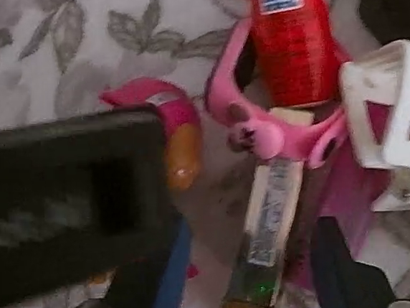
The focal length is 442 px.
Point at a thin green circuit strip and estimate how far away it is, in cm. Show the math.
Location: (262, 238)
Edges: (239, 251), (285, 262)
Apparent span = √((285 − 239)² + (262 − 251)²) = 47 px
Real span ≈ 1.5 cm
Distance = focal length × real span / apparent span = 442 × 1.5 / 47 = 14.1 cm
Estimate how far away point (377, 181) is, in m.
0.14
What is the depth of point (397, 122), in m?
0.11
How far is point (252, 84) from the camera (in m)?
0.17
